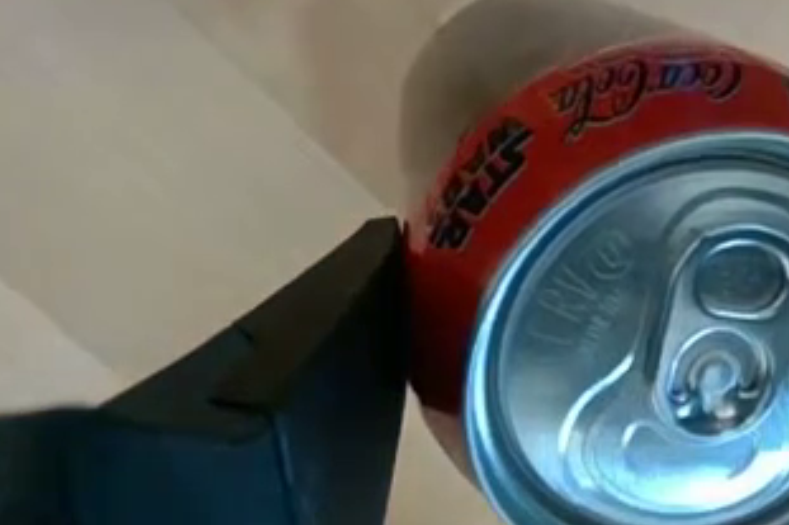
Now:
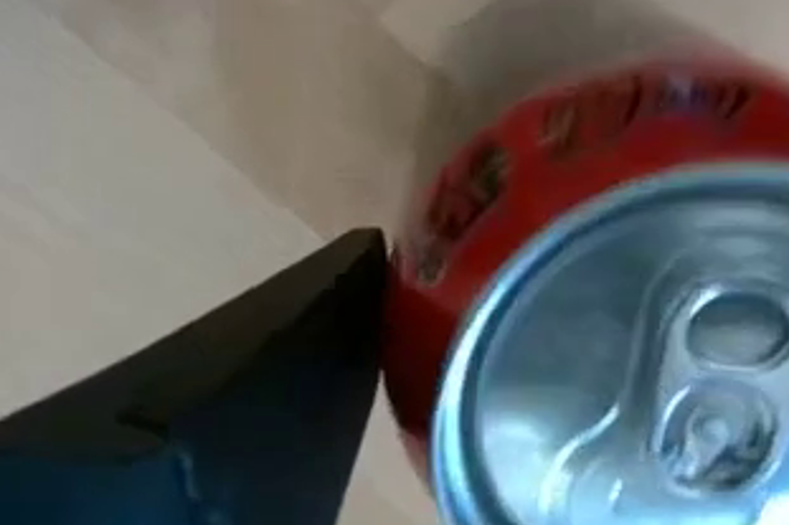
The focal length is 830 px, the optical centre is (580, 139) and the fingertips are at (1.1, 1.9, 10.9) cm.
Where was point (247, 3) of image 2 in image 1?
[330, 1]
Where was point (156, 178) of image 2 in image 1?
[246, 148]
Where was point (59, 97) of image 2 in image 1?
[174, 74]
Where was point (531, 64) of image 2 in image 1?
[560, 56]
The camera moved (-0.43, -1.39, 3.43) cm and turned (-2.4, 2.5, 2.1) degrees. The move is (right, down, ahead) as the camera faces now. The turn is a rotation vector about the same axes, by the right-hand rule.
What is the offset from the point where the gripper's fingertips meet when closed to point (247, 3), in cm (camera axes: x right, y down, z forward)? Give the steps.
Match in image 1: (330, 1)
Lens distortion: small
Corrected for the turn = (330, 1) rotated by (2.4, -2.5, -2.1) degrees = (282, -27)
Shift in x = 282 − 247 = 35 px
Pixels from centre = 282 − 580 = -298 px
Depth = (focal length × move right − pixels from centre × move ahead) / shift = (830 × (-0.43) − (-298) × 3.43) / 35 = (-356.9 − (-1022.14)) / 35 = 665.24 / 35 = 19.0 cm
Right of the camera = (x − centre x) × depth / focal length = (247 − 580) × 19.0 / 830 = -7.6 cm
Down from the camera = (y − centre y) × depth / focal length = (3 − 139) × 19.0 / 830 = -3.1 cm
From the fingertips = (right, down, depth) − fingertips = (-7.6, -3.1, 19.0) − (1.1, 1.9, 10.9) = (-8.7, -5.0, 8.1) cm
Would closing now pinch that exact spot? no
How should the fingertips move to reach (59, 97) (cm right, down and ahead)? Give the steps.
Match in image 1: (174, 74)
Lens distortion: small
Corrected for the turn = (174, 74) rotated by (2.4, -2.5, -2.1) degrees = (124, 53)
Shift in x = 124 − 59 = 65 px
Pixels from centre = 124 − 580 = -456 px
Depth = (focal length × move right − pixels from centre × move ahead) / shift = (830 × (-0.43) − (-456) × 3.43) / 65 = (-356.9 − (-1564.08)) / 65 = 1207.18 / 65 = 18.6 cm
Right of the camera = (x − centre x) × depth / focal length = (59 − 580) × 18.6 / 830 = -11.7 cm
Down from the camera = (y − centre y) × depth / focal length = (97 − 139) × 18.6 / 830 = -0.9 cm
From the fingertips = (right, down, depth) − fingertips = (-11.7, -0.9, 18.6) − (1.1, 1.9, 10.9) = (-12.8, -2.8, 7.7) cm
Would closing now pinch that exact spot? no
